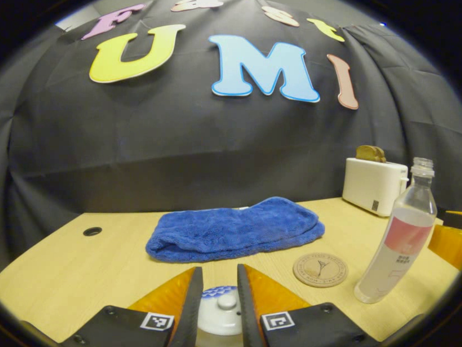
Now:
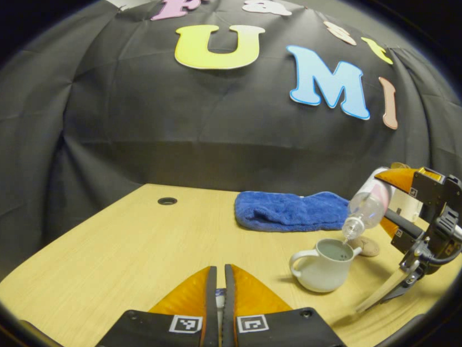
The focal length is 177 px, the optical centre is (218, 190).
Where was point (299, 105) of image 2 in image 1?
[225, 99]
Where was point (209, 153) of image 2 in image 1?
[130, 173]
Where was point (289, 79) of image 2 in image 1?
[212, 72]
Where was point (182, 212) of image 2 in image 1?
[102, 242]
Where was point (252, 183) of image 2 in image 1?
[189, 199]
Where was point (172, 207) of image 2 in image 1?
[95, 238]
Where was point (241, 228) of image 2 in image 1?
[152, 260]
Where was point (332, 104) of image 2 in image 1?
[268, 91]
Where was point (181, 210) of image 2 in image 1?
[101, 240]
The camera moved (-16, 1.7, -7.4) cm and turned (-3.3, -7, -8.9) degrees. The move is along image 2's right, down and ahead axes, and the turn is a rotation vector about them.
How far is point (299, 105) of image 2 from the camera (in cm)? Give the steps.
In image 1: (225, 99)
Lens distortion: too large to triangulate
Estimated depth: about 52.5 cm
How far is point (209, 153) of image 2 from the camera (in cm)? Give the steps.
In image 1: (130, 173)
Lens distortion: too large to triangulate
Estimated depth: about 59.2 cm
